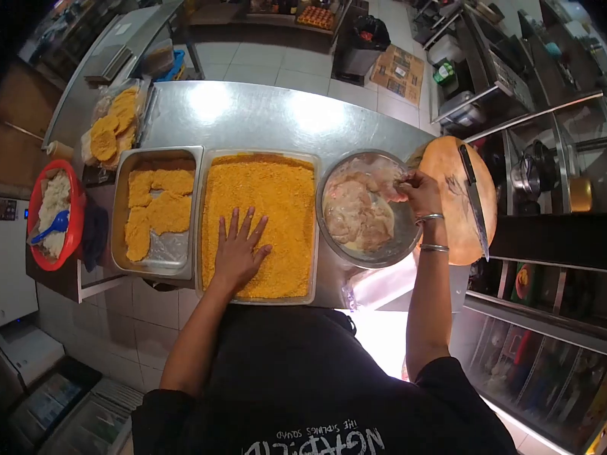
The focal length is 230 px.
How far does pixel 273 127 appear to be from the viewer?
597 mm

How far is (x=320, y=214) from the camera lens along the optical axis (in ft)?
1.64

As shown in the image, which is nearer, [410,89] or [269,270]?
[269,270]

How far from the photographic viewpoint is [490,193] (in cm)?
61.4

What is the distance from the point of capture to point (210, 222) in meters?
0.53

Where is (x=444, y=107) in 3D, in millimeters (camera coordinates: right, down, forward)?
(1360, -1231, 1764)

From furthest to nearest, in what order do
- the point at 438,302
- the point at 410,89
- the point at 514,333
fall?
the point at 410,89 > the point at 514,333 > the point at 438,302

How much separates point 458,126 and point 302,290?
96.17 inches

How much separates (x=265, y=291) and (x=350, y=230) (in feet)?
0.86

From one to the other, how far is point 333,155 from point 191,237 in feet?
1.37

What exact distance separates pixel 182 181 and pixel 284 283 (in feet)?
1.22

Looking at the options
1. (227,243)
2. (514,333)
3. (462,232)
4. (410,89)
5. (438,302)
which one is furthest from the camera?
(410,89)

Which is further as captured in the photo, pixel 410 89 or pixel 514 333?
pixel 410 89

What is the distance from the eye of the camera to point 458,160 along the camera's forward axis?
594 mm

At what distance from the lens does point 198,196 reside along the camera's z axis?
0.50 metres

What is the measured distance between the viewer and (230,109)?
1.901 ft

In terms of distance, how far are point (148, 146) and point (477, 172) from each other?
40.33 inches

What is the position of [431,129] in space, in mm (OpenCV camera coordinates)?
(1192, -964, 1827)

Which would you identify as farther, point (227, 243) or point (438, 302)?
point (227, 243)

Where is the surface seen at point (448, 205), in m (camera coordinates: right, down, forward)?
(0.419, -0.072, 0.580)

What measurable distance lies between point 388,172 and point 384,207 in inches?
5.83

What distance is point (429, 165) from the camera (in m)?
0.57

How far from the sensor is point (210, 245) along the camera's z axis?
53.5 cm
